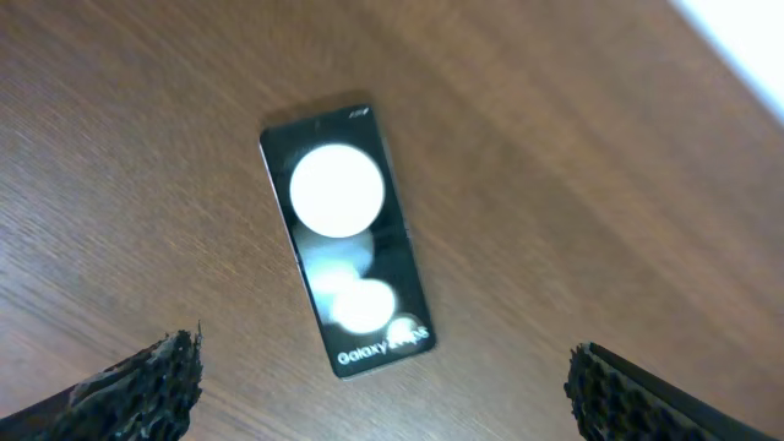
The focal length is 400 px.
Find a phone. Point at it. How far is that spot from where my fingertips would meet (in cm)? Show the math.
Where the fingertips would meet: at (389, 361), depth ≈ 9.5 cm
Phone: at (325, 154), depth ≈ 24.5 cm
Forward = object depth − fingertip depth = 24.5 − 9.5 = 15.0 cm
Right of the fingertips ≈ -4.1 cm
Down from the fingertips ≈ -7.4 cm
Total distance = √(forward² + right² + down²) = √(15.0² + (-4.1)² + (-7.4)²) = 17.2 cm
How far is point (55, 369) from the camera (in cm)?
23.7
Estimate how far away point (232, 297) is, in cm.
24.9
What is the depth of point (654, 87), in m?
0.28
